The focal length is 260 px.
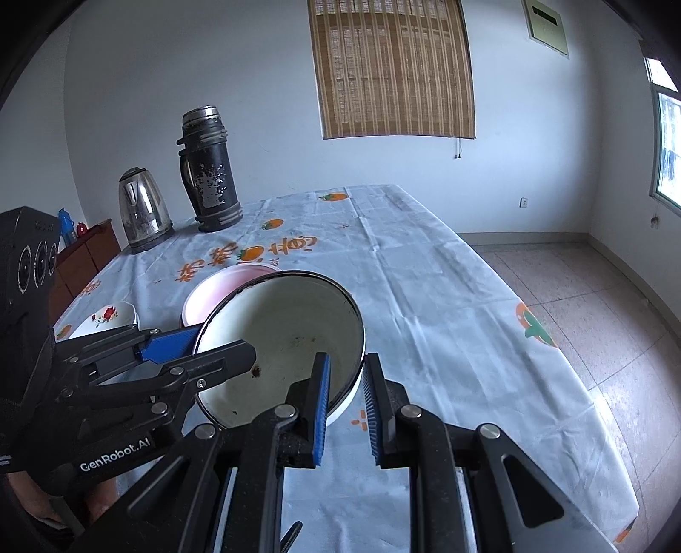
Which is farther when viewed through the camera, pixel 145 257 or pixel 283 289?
pixel 145 257

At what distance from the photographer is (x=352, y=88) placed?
1.416 metres

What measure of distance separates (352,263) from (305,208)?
1.094ft

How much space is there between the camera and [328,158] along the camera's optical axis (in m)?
1.683

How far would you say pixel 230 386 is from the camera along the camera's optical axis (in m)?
0.152

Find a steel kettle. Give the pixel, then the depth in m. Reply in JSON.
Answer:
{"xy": [143, 212], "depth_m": 0.563}

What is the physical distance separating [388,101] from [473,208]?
111.1cm

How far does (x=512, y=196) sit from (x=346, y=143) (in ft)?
4.965

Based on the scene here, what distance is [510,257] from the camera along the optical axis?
1.916 meters

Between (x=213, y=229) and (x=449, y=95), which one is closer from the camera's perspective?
(x=213, y=229)

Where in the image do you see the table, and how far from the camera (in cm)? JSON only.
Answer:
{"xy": [447, 272], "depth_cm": 36.0}

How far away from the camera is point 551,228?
2.006 meters

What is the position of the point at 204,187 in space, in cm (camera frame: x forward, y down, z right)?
(54.6, -26.3, -34.5)

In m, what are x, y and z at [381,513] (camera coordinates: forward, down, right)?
(0.132, 0.152, 0.026)

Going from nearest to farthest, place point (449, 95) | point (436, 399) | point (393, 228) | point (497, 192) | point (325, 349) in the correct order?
point (325, 349) < point (436, 399) < point (393, 228) < point (449, 95) < point (497, 192)

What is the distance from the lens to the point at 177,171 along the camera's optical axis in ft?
5.222

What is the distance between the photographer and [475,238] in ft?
6.812

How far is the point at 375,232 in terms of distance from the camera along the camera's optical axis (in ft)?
1.607

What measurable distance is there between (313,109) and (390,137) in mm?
578
